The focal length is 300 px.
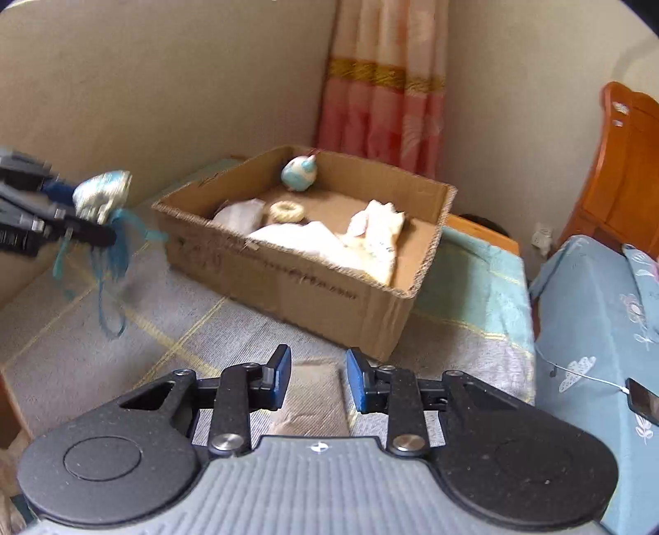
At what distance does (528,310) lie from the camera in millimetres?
303

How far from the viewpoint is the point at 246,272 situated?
9.76 inches

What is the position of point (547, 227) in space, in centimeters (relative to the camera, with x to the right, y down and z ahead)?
(94.4, -22.7, 99.0)

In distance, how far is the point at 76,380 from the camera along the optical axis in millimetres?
194

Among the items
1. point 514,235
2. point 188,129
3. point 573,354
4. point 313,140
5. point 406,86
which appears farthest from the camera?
point 514,235

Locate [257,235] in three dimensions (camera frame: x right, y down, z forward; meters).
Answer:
(-0.061, -0.047, 0.300)

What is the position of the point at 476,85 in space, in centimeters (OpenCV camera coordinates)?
(57.9, -72.2, 83.8)

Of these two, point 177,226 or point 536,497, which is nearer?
point 536,497

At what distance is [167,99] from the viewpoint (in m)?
0.380

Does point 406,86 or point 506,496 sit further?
point 406,86

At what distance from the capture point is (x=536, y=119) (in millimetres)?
790

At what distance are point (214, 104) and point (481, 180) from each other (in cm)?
100.6

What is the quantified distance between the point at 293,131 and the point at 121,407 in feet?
2.652

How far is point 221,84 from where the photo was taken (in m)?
0.460

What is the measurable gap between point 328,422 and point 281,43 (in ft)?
2.364

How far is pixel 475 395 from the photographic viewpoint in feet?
0.258

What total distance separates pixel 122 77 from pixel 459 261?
0.523 meters

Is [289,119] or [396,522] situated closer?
[396,522]

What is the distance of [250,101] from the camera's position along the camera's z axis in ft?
1.807

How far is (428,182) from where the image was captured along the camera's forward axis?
0.368 metres

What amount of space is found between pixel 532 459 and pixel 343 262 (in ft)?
0.851

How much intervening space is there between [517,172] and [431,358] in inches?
42.66

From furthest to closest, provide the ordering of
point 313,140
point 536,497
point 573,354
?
point 313,140
point 573,354
point 536,497
